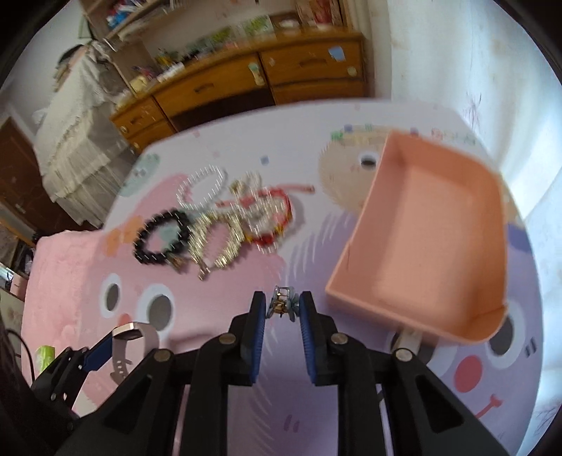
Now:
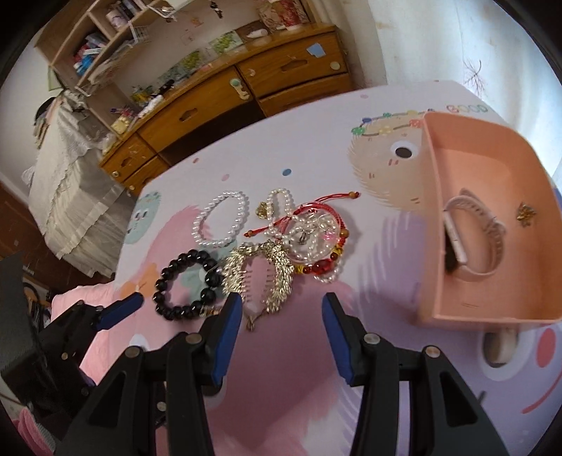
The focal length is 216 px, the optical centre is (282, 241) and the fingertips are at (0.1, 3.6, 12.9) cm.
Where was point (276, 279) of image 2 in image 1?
[228, 243]
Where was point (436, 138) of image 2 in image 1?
[402, 156]
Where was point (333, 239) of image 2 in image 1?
[279, 220]
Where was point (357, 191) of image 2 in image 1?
[313, 186]
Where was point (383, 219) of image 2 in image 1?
[327, 214]
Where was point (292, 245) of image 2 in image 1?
[249, 219]
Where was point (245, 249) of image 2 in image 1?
[213, 215]
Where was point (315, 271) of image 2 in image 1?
[259, 242]
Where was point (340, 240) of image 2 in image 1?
[283, 222]
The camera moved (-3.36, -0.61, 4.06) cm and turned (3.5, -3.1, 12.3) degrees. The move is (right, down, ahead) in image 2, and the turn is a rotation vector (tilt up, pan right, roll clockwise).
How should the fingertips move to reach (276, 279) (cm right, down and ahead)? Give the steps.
Same point in image 1: (228, 243)
Lens distortion: small
Corrected for the turn = (228, 243) rotated by (-3.5, 3.1, -12.3) degrees = (243, 266)
Parallax in x = 243 - 276 = -33 px
Pixels from centre = 243 - 282 = -39 px
Depth = (focal length · move right - pixels from centre · move ahead) / parallax = (216 · (-3.36) - (-39) · 4.06) / (-33) = (-725.76 - (-158.34)) / (-33) = -567.42 / (-33) = 17.2 cm
Right of the camera = (x - centre x) · depth / focal length = (276 - 282) · 17.2 / 216 = -0.5 cm
Down from the camera = (y - centre y) · depth / focal length = (279 - 241) · 17.2 / 216 = 3.0 cm
Offset = (right, down, depth) - fingertips = (-0.5, 3.0, 17.2) - (0.1, 3.6, 12.9) = (-0.6, -0.6, 4.3) cm
Between the fingers? no
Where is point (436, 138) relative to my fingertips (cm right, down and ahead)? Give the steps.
Same point in image 1: (402, 156)
Lens distortion: too large to triangulate
Depth by eye ≈ 15.2 cm
Right of the camera ≈ 15.1 cm
Down from the camera ≈ -10.2 cm
Offset = (right, down, depth) - fingertips = (15.1, -10.2, 15.2) - (0.1, 3.6, 12.9) = (15.0, -13.8, 2.3) cm
Between the fingers? no
